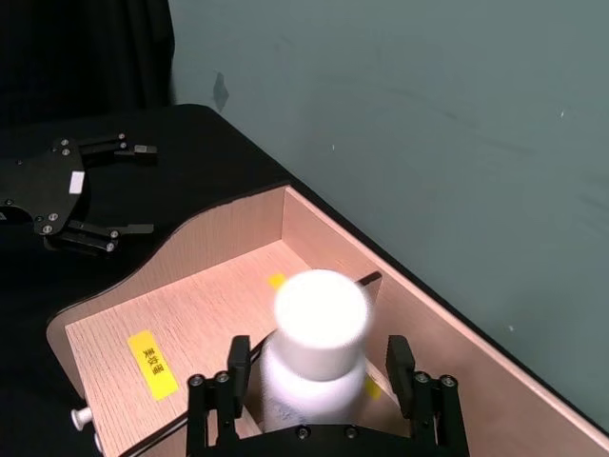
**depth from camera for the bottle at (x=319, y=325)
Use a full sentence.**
The distance from the camera to the bottle at (x=319, y=325) is 12.6 centimetres.

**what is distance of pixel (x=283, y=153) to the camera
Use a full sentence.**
Pixel (x=283, y=153) has a depth from the camera of 61.7 centimetres.

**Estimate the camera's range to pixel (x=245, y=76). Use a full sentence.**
Pixel (x=245, y=76) lies at roughly 63.3 centimetres from the camera.

